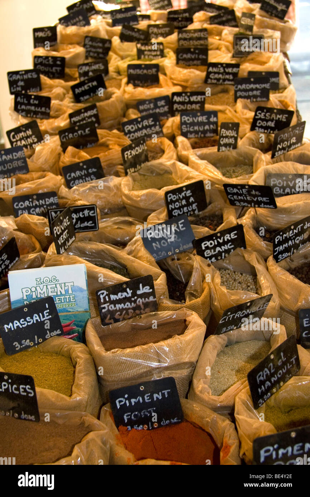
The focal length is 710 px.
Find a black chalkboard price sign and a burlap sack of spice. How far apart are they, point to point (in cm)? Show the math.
Black chalkboard price sign: pixel (146, 405), depth ≈ 107.1 cm
Burlap sack of spice: pixel (189, 414), depth ≈ 108.8 cm
Gap in the image plane ≈ 6.8 cm
Depth gap = 108.8 - 107.1 = 1.7 cm
Total distance = √(gap in the image plane² + depth gap²) = √(6.8² + 1.7²) = 7.0 cm
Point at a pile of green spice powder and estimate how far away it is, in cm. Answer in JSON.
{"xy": [236, 364], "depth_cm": 116.4}
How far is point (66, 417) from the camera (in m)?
1.051
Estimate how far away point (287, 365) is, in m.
1.077
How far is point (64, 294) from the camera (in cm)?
119.5
